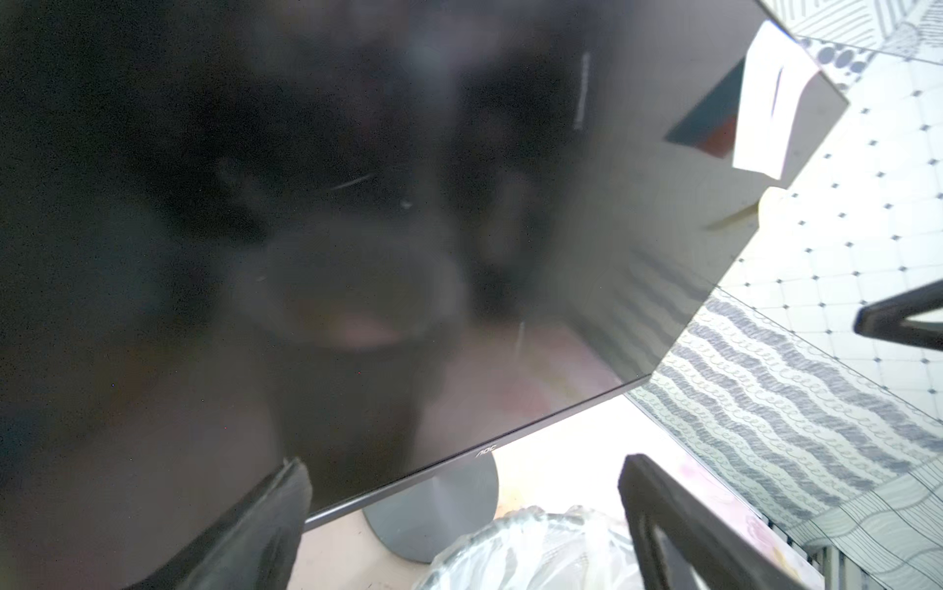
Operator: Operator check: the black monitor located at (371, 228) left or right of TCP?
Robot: Left
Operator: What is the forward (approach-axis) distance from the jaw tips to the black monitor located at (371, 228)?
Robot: 7.2 cm
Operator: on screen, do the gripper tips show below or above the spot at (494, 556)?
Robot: Above
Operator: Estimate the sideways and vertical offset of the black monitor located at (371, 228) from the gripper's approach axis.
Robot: Left: 4.0 cm, up: 4.6 cm
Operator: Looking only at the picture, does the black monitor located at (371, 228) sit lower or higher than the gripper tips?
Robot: Higher
